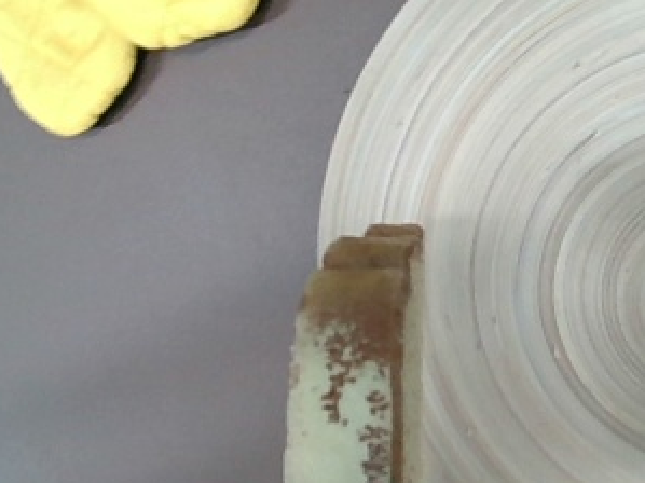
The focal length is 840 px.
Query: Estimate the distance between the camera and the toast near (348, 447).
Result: Approx. 11.6cm
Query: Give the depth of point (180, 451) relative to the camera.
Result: Approx. 46.9cm
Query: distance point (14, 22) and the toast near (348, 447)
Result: Approx. 38.1cm
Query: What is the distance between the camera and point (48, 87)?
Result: Approx. 43.6cm
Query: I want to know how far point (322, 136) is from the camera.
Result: Approx. 37.4cm
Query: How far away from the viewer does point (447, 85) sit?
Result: Approx. 30.4cm
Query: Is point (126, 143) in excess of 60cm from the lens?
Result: No
